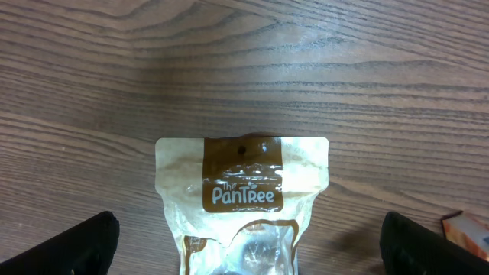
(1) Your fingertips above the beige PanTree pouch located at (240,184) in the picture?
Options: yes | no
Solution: no
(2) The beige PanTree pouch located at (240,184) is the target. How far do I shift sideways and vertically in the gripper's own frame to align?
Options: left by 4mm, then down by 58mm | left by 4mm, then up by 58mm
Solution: left by 4mm, then down by 58mm
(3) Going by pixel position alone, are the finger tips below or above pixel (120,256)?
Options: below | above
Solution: above
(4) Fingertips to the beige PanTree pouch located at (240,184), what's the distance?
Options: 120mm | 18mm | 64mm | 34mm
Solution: 120mm
